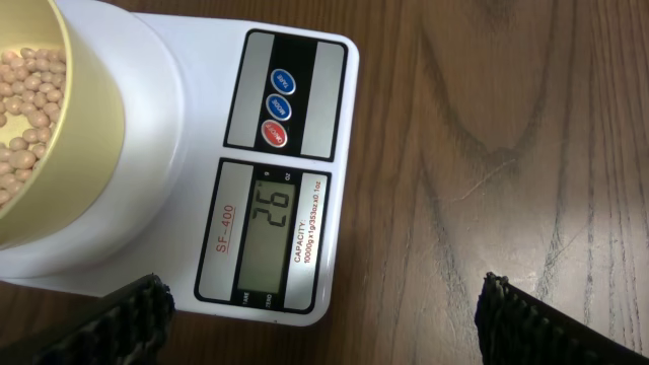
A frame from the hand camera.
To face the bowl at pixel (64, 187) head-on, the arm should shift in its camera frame up.
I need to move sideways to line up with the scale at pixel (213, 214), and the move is two inches to the left.
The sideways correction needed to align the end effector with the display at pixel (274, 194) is one inch to the left.
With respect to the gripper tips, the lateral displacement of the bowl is four inches to the left.
